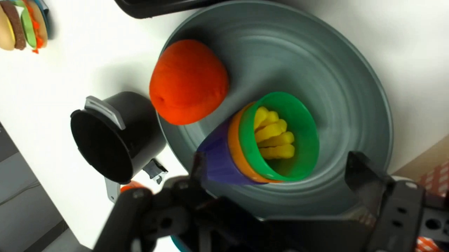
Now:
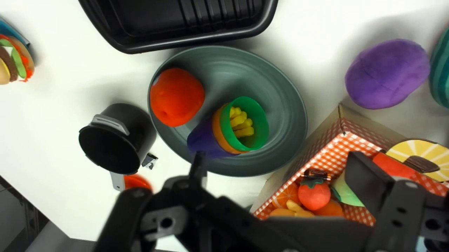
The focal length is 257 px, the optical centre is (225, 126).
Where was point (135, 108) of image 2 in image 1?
[147, 101]
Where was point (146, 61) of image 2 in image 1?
[163, 35]
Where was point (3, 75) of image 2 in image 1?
[7, 38]
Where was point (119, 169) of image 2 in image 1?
[112, 174]
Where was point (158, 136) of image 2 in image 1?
[166, 142]
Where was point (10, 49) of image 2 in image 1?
[21, 9]
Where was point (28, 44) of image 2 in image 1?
[45, 10]
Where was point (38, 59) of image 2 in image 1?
[55, 31]
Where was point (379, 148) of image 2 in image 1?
out of view
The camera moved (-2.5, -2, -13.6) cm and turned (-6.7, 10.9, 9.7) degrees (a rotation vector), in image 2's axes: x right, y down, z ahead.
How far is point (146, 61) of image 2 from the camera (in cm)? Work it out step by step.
Match in image 1: (163, 35)
Lens distortion: small
Without the rotation = (163, 35) rotated by (6.7, -10.9, -9.7) degrees = (84, 9)
Shift in x = 84 − 146 = -62 px
Pixels from centre = 84 − 225 = -141 px
Depth = (focal length × move right − pixels from centre × move ahead) / shift = (257 × (-2.5) − (-141) × (-13.6)) / (-62) = (-642.5 − 1917.6) / (-62) = -2560.1 / (-62) = 41.3 cm
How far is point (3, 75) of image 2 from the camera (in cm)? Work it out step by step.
Match in image 1: (7, 38)
Lens distortion: small
Without the rotation = (7, 38) rotated by (6.7, -10.9, -9.7) degrees = (-129, 33)
Shift in x = -129 − 3 = -132 px
Pixels from centre = -129 − 225 = -354 px
Depth = (focal length × move right − pixels from centre × move ahead) / shift = (257 × (-2.5) − (-354) × (-13.6)) / (-132) = (-642.5 − 4814.4) / (-132) = -5456.9 / (-132) = 41.3 cm
